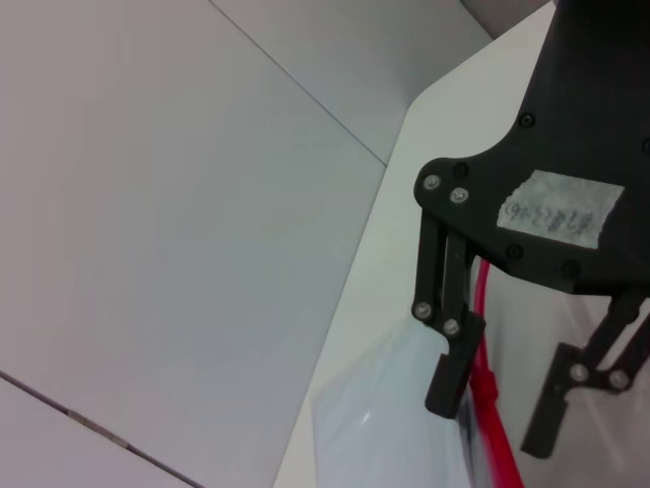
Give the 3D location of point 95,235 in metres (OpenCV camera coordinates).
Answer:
(-0.162, -0.008, 0.453)

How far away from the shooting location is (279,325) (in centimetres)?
54.9

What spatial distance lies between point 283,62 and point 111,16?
0.170 metres

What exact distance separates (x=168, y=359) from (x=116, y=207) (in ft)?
0.396

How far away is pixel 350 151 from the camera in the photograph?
650 millimetres

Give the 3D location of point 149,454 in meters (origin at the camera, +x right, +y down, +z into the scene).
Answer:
(-0.119, 0.148, 0.443)

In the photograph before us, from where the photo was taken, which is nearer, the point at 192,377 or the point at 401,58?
the point at 192,377

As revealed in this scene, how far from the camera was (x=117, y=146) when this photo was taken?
48.0 cm

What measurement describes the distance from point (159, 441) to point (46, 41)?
30.7 centimetres

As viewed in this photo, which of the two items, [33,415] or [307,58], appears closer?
[33,415]

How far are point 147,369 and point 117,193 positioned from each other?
13.4 centimetres

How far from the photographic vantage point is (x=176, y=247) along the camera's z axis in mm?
494

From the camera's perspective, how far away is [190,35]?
0.550 metres

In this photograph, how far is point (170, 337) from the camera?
47.4 centimetres

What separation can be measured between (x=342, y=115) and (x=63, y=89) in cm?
28.2

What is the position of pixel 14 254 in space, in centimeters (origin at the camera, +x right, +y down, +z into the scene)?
(-20.1, 0.5, 41.4)

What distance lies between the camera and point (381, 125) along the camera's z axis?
2.220ft

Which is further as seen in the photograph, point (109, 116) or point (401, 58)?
point (401, 58)

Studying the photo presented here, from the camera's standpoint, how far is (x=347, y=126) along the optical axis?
2.131 feet

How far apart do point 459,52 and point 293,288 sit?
38.1 centimetres

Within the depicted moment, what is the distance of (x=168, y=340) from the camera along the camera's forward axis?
47.3 cm
